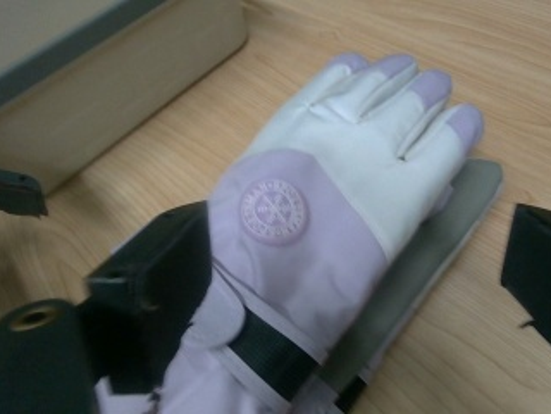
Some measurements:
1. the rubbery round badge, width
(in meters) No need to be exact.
0.03 m
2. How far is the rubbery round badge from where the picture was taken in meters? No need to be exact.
Estimated at 0.16 m.
